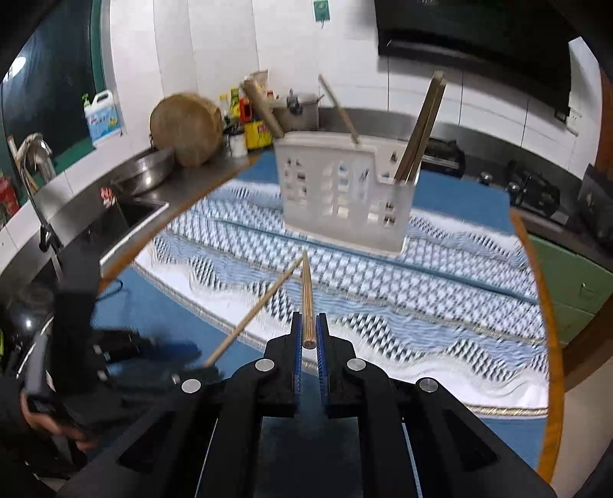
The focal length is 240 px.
Can you tell how far the spot at pixel [308, 253] is from the camera? In m, please. Roughly is fine. 0.34 m
Which one is deeper in the image, the spot at pixel [491, 249] or the spot at pixel [471, 371]? The spot at pixel [491, 249]
How far does the spot at pixel [338, 202] lie from the point of view of this shot? In m, please. Roughly is fine. 0.30 m
